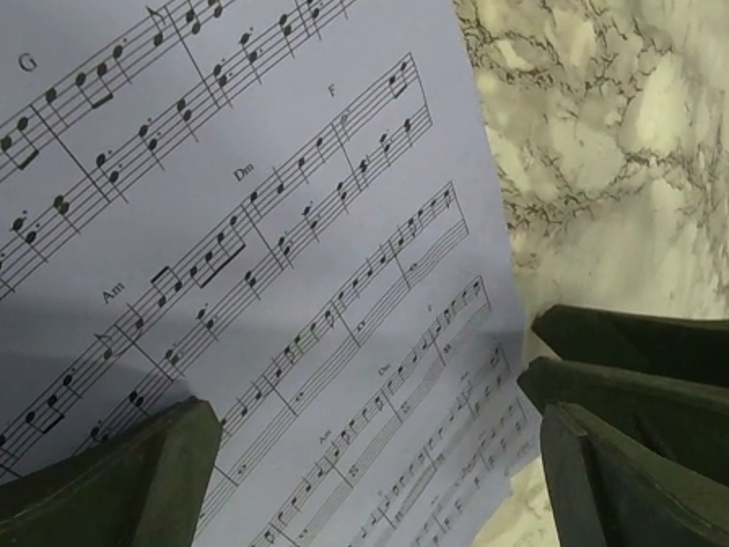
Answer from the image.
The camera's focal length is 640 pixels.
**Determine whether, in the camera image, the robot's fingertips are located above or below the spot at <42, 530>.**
above

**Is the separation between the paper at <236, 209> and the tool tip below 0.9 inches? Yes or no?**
no

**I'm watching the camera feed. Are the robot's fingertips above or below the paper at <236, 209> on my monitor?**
below

